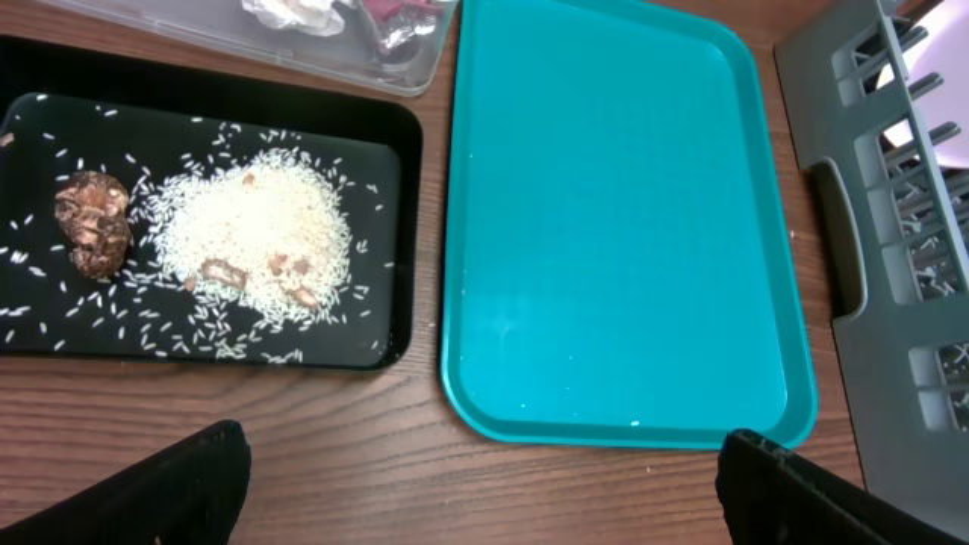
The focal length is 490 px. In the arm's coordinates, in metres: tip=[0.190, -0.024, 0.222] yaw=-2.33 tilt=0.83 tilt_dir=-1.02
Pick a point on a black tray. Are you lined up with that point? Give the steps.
Black tray: pixel (358, 129)
Spot straight below the gripper: (380, 447)
Offset right in the image ≈ -0.034 m
Offset up in the image ≈ 0.216 m
Image right, in the arm's axes = (cos(yaw), sin(yaw)) = (cos(-2.33), sin(-2.33)) = (-0.688, -0.725)
Image up, in the arm's axes = (-sin(yaw), cos(yaw)) = (0.725, -0.688)
Move = offset right × image right + offset up × image up = -0.034 × (-0.688, -0.725) + 0.216 × (0.725, -0.688) = (0.180, -0.124) m
Target = tip + move = (0.190, -0.024) + (0.180, -0.124) = (0.370, -0.148) m
Length of the move = √(0.180² + (-0.124)²) = 0.219 m
Lined up (within 0.02 m)? 0.219 ≥ 0.02, so no
